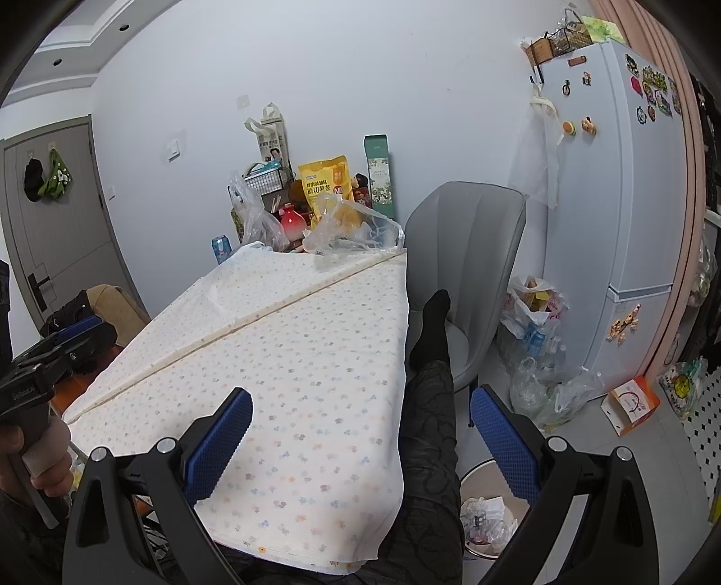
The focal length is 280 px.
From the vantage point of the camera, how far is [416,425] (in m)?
0.50

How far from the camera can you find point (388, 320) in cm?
47.1

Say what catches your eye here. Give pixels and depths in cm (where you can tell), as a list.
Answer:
- blue can [221,249]: 87.4 cm
- trash bin [490,518]: 52.2 cm
- grey chair [468,270]: 79.8 cm
- yellow snack bag [326,185]: 90.2 cm
- fridge [621,225]
- crumpled clear plastic bag [351,232]

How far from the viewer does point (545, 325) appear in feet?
3.09

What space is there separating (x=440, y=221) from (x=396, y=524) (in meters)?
0.86

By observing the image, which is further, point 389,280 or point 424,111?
point 424,111

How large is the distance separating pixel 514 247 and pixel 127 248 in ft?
7.18

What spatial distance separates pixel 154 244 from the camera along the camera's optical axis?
136.4cm

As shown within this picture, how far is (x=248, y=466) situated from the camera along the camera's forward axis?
259 millimetres

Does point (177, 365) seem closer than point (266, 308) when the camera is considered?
Yes

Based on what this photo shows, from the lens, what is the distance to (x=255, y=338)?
48.6cm

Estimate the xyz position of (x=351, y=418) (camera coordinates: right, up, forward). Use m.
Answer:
(-0.010, -0.128, 0.307)

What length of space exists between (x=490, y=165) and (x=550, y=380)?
94.0 cm

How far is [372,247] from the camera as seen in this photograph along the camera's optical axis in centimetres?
69.5

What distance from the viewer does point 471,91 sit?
0.81 meters

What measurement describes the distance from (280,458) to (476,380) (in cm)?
77.8

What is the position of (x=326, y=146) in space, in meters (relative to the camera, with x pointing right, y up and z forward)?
(-0.144, 0.689, 1.023)

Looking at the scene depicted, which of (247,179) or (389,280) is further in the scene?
(247,179)
